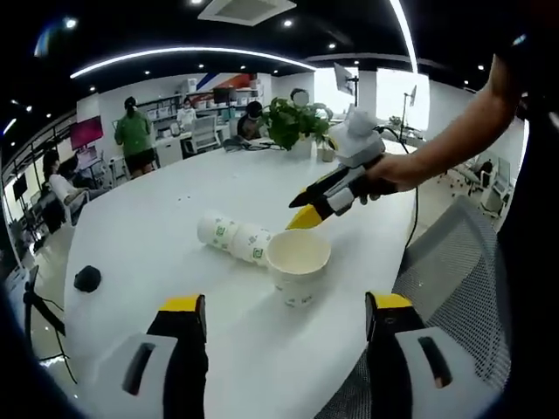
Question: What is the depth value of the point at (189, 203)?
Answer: 0.522 meters

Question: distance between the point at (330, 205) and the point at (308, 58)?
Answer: 6.288 meters

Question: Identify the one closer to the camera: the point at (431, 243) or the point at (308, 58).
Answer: the point at (431, 243)

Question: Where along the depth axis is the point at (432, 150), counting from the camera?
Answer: 0.199 meters

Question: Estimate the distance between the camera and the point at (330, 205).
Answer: 0.246 meters

